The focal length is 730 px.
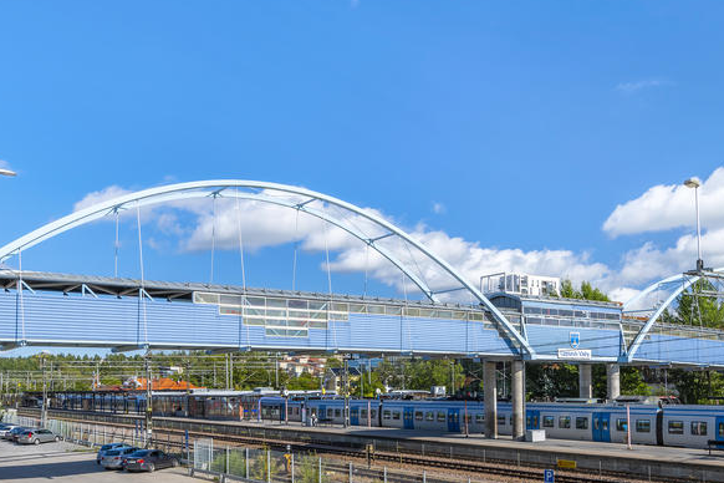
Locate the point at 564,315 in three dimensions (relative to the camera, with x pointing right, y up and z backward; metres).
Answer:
(17.01, -6.34, -60.87)

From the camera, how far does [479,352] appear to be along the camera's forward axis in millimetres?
51911

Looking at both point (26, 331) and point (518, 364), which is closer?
point (26, 331)

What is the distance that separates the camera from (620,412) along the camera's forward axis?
49.8 meters

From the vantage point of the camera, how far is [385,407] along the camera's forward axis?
226ft

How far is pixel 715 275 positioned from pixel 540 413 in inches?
1300

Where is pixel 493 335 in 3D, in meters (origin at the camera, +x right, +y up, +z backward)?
(9.73, -7.05, -53.48)

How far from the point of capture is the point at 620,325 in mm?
65235

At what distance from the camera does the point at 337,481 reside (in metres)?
27.0

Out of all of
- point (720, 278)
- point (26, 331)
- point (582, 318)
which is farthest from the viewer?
point (582, 318)

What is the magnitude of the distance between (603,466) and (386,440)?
1958cm

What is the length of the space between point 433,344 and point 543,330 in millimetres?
13217

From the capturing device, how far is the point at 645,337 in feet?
219

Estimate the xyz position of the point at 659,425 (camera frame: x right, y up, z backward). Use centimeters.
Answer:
(1967, -1218, -4731)

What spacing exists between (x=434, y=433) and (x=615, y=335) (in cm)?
1841

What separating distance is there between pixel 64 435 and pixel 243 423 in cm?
2104

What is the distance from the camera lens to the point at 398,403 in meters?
67.4

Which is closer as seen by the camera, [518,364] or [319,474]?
[319,474]

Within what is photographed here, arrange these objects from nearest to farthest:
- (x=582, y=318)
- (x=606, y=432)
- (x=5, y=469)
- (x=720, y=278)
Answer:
(x=720, y=278) → (x=5, y=469) → (x=606, y=432) → (x=582, y=318)

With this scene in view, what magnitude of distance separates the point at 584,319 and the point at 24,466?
1763 inches

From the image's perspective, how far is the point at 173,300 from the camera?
37.5m

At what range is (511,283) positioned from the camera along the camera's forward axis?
258 ft

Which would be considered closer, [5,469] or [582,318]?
[5,469]
